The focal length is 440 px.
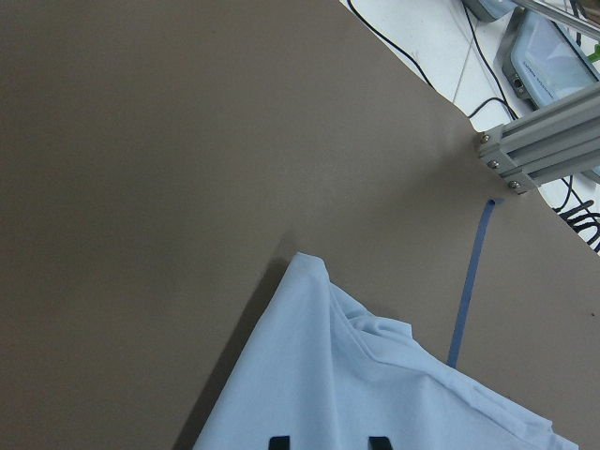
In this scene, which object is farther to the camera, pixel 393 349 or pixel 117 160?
pixel 393 349

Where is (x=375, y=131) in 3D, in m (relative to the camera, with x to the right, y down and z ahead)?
(0.060, -0.077, 0.351)

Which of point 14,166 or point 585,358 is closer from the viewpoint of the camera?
point 14,166

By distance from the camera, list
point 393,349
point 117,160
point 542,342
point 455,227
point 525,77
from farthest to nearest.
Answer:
point 525,77
point 542,342
point 455,227
point 393,349
point 117,160

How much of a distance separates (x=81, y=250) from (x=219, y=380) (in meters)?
0.100

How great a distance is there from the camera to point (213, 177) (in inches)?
10.45

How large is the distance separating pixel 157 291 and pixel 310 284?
0.097 metres

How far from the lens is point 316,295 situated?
284 mm

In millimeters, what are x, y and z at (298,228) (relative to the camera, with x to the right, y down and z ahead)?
(-1, 1, 290)

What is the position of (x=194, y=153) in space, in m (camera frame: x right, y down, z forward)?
(-0.064, -0.045, 0.263)

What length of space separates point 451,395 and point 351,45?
0.942 feet

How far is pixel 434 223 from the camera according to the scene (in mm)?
363

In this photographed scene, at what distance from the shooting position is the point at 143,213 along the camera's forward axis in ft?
0.783

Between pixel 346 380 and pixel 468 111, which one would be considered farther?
pixel 468 111

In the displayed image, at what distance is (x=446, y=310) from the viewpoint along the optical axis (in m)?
0.345

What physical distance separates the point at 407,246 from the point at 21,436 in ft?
0.872

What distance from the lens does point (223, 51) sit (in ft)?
0.958

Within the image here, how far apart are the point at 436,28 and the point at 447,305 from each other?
17.61 inches

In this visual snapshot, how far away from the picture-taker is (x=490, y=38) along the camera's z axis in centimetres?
69.4

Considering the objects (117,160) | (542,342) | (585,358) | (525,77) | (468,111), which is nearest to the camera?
(117,160)

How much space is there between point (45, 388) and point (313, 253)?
0.166 m

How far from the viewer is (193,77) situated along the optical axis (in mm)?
275

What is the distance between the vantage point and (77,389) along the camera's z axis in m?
0.203
